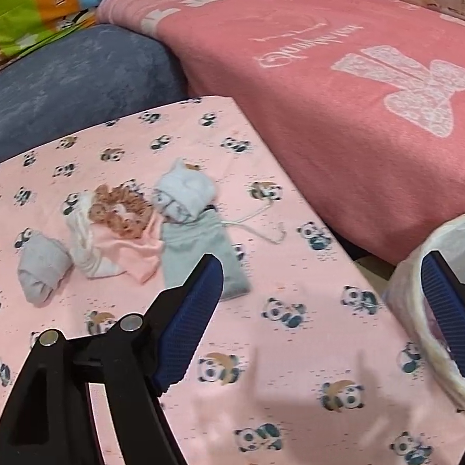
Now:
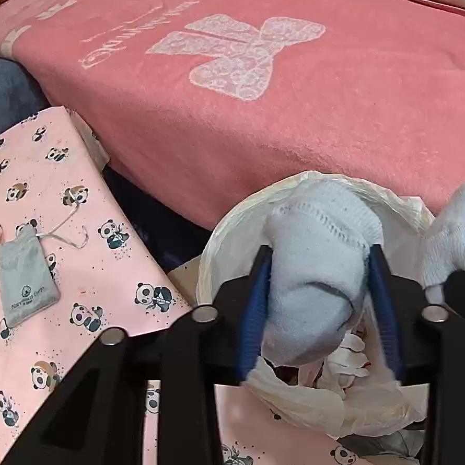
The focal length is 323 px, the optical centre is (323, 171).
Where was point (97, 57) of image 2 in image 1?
[277, 59]
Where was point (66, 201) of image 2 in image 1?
[255, 195]
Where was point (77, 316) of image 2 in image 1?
[272, 311]
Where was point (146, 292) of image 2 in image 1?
[353, 295]
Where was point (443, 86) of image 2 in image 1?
out of view
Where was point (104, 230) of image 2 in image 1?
[305, 231]
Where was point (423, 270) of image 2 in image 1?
moved
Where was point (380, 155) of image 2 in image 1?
out of view
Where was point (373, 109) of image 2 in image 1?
out of view
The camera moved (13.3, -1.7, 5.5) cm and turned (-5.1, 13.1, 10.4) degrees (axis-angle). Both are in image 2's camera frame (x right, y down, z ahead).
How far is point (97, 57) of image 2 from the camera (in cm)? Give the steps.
In image 1: (277, 59)
Lens distortion: too large to triangulate
Depth ≈ 38.6 cm
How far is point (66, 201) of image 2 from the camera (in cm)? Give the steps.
In image 1: (255, 195)
Lens distortion: too large to triangulate
Depth ≈ 26.9 cm
